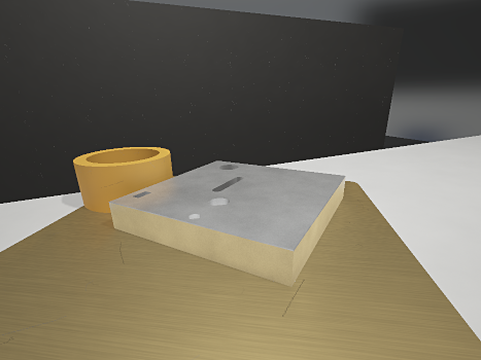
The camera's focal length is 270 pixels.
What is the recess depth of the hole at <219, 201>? approximately 6mm
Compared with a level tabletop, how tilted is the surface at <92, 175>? approximately 90 degrees
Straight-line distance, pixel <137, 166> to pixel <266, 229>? approximately 154mm
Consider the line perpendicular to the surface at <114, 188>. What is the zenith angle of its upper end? approximately 90 degrees
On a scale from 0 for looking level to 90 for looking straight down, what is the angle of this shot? approximately 17 degrees
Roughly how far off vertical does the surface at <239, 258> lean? approximately 0 degrees
